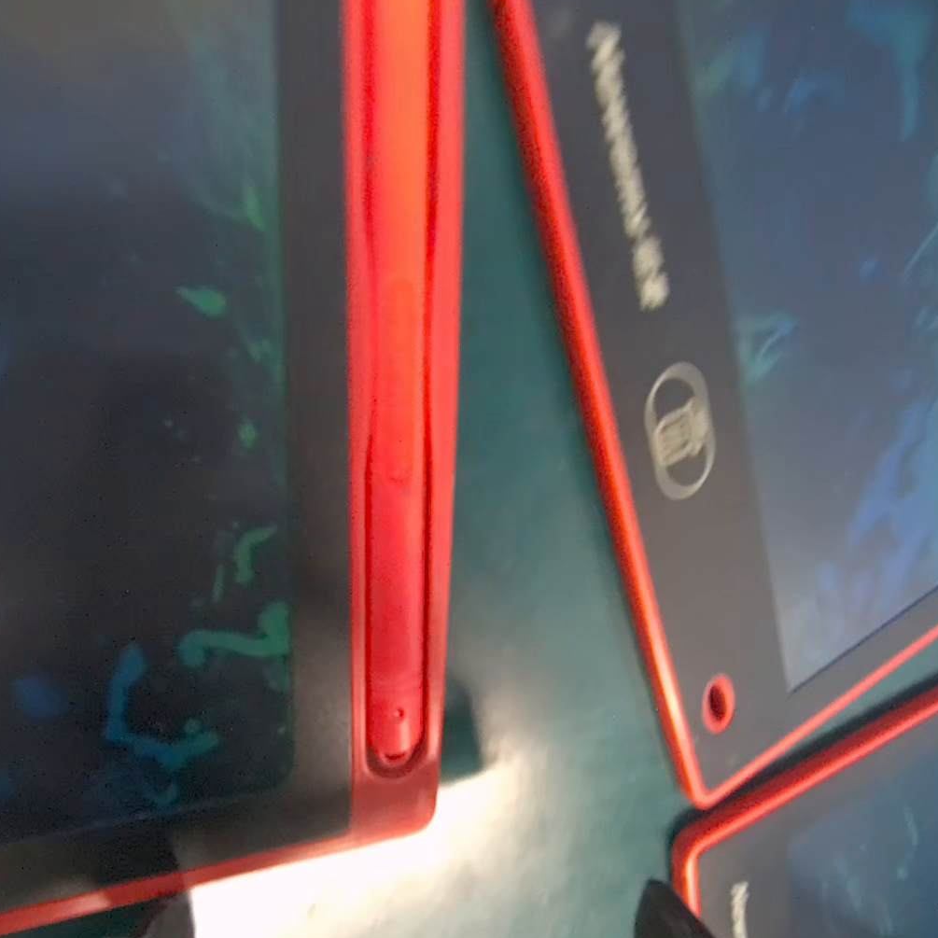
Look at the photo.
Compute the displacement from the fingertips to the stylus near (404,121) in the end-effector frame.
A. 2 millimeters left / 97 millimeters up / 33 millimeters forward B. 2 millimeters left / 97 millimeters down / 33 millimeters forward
A. 2 millimeters left / 97 millimeters up / 33 millimeters forward
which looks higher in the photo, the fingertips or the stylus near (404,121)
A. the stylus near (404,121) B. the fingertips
A. the stylus near (404,121)
